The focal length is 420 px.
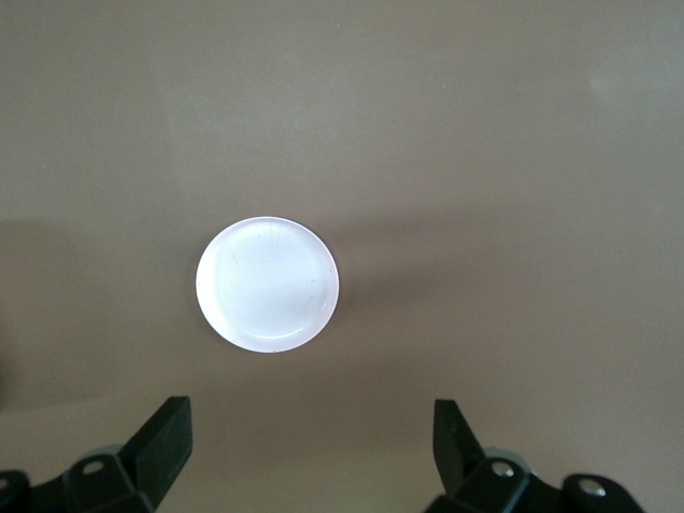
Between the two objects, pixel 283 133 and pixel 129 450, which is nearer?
pixel 129 450

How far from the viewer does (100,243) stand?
1.735 feet

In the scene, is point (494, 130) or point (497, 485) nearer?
point (497, 485)

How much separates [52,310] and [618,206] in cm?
78.3

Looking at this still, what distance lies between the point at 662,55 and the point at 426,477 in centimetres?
67.7

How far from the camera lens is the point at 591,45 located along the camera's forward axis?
525 millimetres

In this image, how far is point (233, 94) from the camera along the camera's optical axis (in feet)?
1.653

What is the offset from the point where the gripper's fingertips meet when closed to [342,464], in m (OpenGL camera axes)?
(0.008, -0.253, -0.460)

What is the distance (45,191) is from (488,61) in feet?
1.901

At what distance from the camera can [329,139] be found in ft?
1.720

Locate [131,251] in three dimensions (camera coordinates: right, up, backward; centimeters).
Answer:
(-27.6, 0.9, -53.4)

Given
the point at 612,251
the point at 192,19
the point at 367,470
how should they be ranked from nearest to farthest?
the point at 192,19, the point at 612,251, the point at 367,470

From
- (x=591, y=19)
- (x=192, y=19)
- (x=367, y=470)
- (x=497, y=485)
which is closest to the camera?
(x=497, y=485)

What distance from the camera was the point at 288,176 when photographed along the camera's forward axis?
1.739ft

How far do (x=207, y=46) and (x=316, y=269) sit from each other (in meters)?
0.304

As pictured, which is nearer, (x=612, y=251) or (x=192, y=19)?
(x=192, y=19)

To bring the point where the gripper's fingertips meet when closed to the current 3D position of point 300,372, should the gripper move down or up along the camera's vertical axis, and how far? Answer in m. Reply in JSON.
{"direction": "down", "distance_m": 0.103}

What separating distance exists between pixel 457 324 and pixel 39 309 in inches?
22.38

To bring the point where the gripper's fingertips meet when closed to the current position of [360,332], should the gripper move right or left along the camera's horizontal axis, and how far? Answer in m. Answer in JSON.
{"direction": "right", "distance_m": 0.033}

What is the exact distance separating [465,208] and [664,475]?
0.562m

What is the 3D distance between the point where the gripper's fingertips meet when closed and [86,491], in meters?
0.085

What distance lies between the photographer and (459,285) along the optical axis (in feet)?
1.901

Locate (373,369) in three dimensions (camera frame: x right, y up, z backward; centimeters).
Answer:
(4.2, -16.0, -59.5)

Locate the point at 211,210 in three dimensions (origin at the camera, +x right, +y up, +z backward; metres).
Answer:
(-0.172, 0.062, -0.532)

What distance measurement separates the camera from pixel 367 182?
21.23 inches

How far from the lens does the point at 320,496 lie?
0.633 meters

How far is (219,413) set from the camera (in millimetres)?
592
